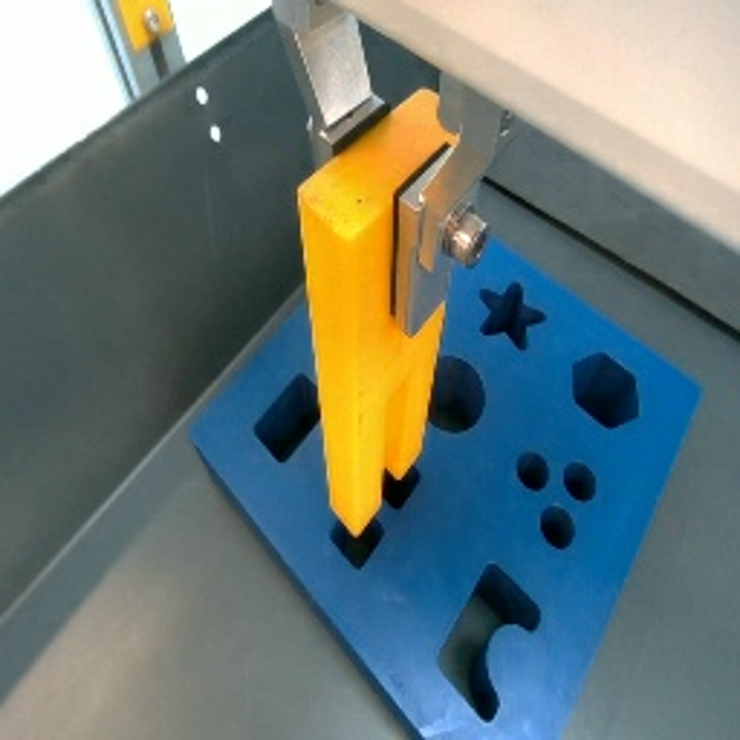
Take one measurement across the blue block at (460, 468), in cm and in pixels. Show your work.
Physical size ≈ 22.5 cm
Edges: (338, 631), (583, 305)
Size in pixels = √((583 - 338)² + (631 - 305)²) = 408 px
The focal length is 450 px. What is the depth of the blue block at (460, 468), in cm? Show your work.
Depth = focal length · physical size / size in pixels = 450 · 22.5 / 408 = 24.8 cm
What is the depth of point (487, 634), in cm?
26.5
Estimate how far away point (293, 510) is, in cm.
25.0
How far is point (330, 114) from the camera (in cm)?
12.2
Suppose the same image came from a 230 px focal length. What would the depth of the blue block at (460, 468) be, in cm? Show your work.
Depth = focal length · physical size / size in pixels = 230 · 22.5 / 408 = 12.7 cm
